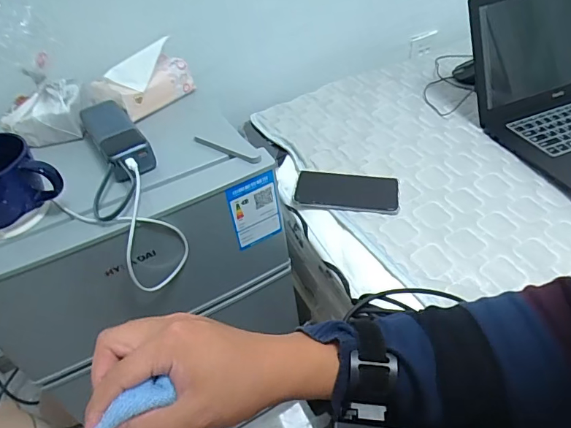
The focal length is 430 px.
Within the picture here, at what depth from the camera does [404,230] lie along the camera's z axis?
629mm

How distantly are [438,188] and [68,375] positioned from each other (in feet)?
2.02

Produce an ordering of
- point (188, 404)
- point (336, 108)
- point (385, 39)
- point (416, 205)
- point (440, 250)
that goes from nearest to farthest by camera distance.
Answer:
point (188, 404)
point (440, 250)
point (416, 205)
point (336, 108)
point (385, 39)

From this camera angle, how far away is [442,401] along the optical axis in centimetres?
32.1

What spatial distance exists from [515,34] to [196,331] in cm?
88.2

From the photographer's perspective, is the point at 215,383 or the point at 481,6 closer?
the point at 215,383

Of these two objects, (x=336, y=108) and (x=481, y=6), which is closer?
(x=481, y=6)

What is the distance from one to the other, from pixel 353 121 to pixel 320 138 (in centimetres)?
9.2

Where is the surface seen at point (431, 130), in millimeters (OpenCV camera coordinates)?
(277, -158, 809)

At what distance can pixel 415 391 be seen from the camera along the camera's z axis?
1.051 ft

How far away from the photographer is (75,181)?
660 mm

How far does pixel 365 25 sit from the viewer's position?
1.08 metres

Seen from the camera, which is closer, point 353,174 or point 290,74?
point 353,174

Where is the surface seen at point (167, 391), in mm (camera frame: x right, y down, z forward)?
(-82, 124, 298)

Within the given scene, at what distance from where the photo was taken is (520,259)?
0.58 metres

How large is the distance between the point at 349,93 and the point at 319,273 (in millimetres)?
450

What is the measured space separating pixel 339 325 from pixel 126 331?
0.16 m

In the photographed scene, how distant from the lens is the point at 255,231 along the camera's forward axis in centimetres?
58.1

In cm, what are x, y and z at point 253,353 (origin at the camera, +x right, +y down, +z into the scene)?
(-2.3, 10.3, 31.4)

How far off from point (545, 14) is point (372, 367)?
856mm

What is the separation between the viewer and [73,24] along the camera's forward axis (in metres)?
0.88

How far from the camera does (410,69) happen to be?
992 millimetres

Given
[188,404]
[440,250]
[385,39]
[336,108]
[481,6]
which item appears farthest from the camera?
[385,39]
